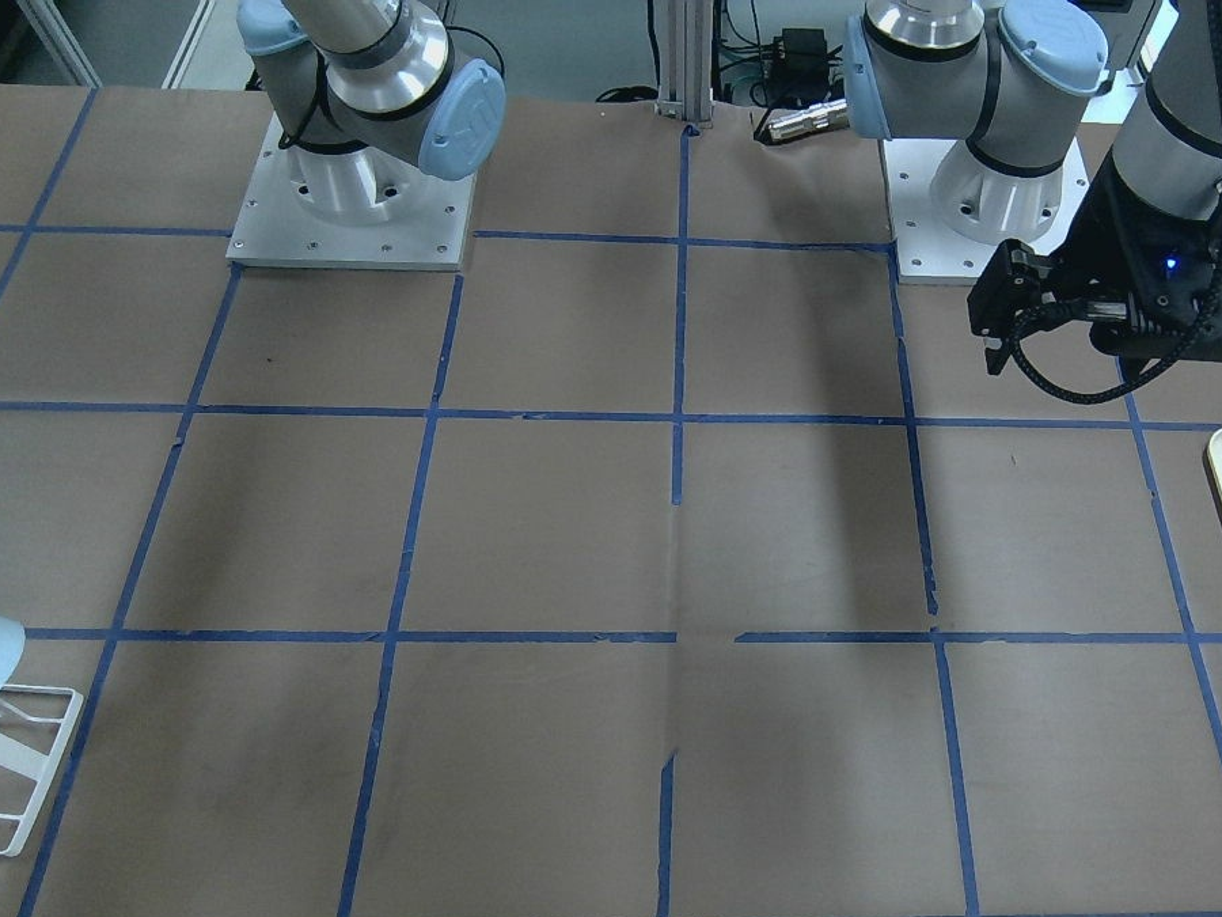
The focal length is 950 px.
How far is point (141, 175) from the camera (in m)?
1.101
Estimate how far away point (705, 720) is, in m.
0.810
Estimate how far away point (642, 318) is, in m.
1.031
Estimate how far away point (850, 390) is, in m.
0.995
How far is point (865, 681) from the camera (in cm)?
84.1
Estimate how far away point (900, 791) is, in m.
0.794
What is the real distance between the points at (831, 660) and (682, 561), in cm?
16.8
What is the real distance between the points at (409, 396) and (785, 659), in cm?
47.2
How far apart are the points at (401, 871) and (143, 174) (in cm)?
87.2
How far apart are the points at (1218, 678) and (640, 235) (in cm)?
75.9
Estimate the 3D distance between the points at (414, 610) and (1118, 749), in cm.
63.5
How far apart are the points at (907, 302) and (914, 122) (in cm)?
19.0
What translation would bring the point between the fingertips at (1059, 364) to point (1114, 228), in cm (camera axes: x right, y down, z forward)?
-1.7, -5.1, -13.9
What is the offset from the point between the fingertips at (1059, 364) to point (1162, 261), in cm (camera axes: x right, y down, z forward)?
0.3, -3.2, -15.0
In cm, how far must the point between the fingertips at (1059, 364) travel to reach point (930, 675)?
32.9
